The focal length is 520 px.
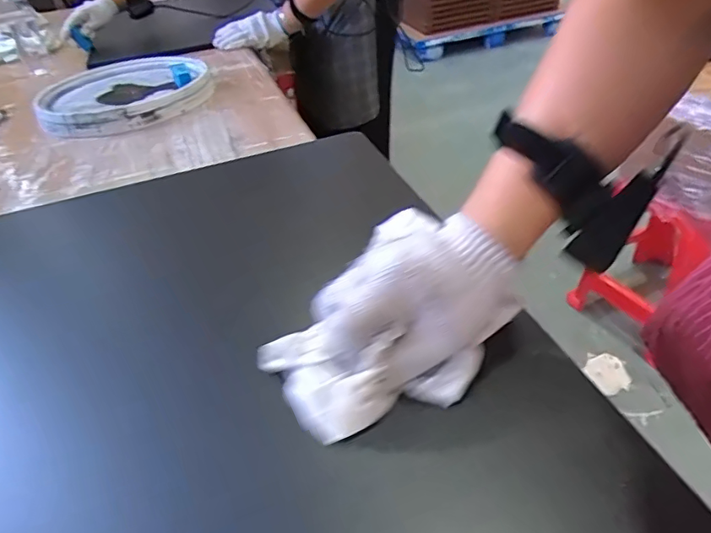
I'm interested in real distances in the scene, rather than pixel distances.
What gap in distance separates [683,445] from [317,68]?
4.075 ft

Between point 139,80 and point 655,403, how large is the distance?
1363 millimetres

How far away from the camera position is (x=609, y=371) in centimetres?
134.9

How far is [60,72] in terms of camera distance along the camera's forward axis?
1290 mm

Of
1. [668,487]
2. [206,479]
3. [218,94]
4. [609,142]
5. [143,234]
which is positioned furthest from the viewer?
[218,94]

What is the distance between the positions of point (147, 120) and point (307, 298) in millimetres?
397

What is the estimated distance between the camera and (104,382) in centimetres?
78.6

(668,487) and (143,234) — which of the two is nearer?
(668,487)

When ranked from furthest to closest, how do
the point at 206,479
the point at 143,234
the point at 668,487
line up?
1. the point at 206,479
2. the point at 143,234
3. the point at 668,487

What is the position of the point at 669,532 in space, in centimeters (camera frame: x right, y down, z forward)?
(15.8, 13.4, 26.2)

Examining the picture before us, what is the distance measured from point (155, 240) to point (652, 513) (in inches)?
24.56

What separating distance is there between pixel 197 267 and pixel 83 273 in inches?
5.82

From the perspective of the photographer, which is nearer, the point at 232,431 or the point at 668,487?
the point at 668,487

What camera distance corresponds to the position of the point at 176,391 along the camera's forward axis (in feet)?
2.667

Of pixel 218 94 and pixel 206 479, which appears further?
pixel 218 94

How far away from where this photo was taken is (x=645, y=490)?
273 mm

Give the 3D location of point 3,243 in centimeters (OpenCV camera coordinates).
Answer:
(-44.0, -2.9, 65.4)

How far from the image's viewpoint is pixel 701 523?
26.4 cm

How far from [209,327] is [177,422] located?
6.58 inches

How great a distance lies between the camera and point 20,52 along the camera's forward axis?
1447mm

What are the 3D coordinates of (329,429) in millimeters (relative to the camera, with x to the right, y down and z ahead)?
(-16, 99, 315)

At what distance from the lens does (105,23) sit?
4.639 feet

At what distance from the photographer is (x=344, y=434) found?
1.027 ft
